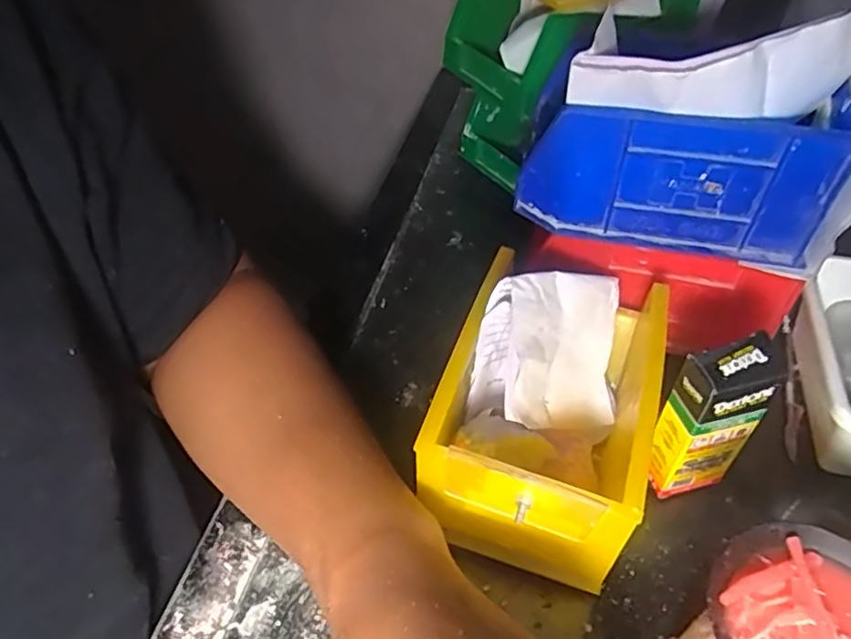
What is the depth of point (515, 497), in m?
0.31
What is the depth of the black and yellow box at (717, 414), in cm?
32.6
